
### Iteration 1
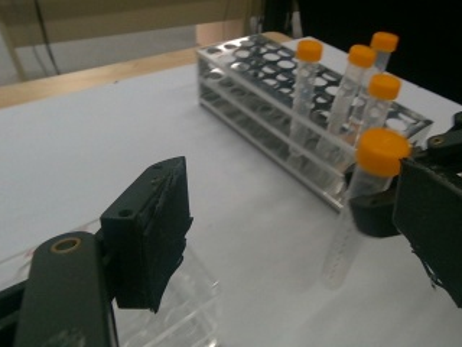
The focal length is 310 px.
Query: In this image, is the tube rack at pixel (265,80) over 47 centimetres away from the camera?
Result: No.

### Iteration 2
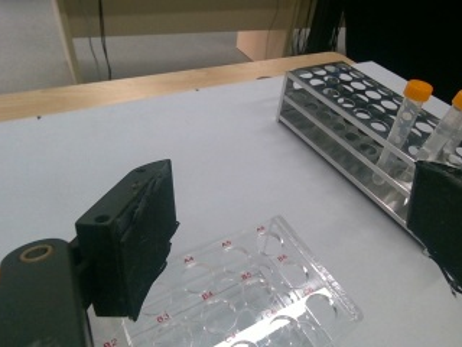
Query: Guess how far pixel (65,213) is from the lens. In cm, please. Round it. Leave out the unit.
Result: 28
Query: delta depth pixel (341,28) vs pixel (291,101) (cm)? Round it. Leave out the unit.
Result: 110

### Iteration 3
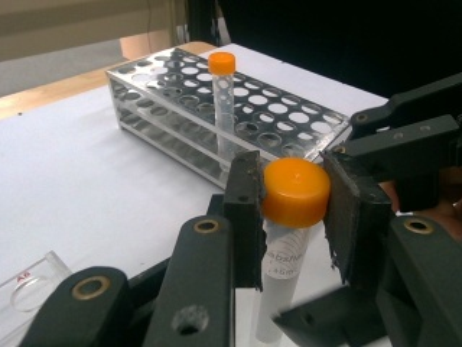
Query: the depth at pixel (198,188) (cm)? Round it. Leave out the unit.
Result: 31
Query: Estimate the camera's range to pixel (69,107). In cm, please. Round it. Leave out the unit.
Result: 42
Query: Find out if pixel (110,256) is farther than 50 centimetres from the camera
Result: No.

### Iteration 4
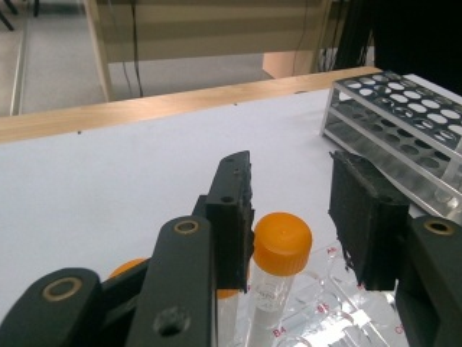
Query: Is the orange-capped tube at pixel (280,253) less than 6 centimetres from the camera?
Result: No.
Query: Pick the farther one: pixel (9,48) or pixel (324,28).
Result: pixel (9,48)
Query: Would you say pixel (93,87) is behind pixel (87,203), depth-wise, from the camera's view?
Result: Yes.
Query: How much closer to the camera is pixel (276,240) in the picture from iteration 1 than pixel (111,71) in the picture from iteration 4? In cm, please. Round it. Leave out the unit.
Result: 137

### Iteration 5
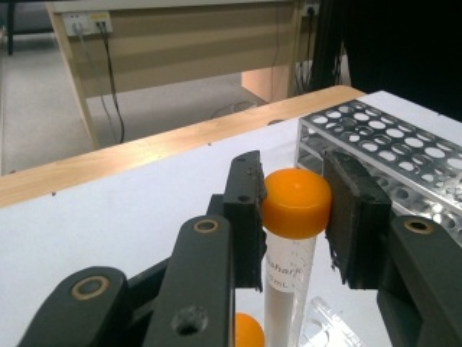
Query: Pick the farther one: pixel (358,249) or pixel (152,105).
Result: pixel (152,105)
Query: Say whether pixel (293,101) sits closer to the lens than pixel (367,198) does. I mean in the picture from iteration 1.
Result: No.

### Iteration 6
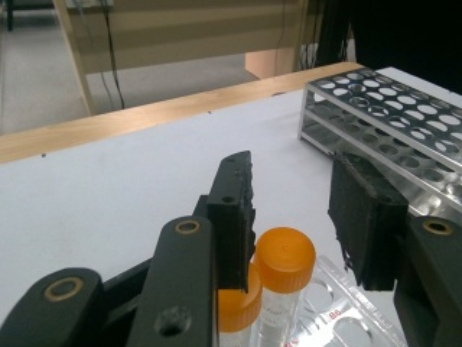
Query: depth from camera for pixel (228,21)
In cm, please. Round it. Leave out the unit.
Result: 156
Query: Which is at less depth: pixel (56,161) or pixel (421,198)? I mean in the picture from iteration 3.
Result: pixel (421,198)
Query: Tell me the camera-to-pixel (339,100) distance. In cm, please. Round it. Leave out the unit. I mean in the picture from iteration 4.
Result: 36
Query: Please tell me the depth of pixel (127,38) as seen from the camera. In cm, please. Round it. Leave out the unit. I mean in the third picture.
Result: 211
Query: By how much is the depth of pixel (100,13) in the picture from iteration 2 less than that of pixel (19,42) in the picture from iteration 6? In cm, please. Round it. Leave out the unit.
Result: 159
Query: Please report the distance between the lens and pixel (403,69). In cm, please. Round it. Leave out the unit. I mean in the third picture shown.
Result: 97
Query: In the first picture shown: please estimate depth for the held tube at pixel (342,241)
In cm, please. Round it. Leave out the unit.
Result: 17
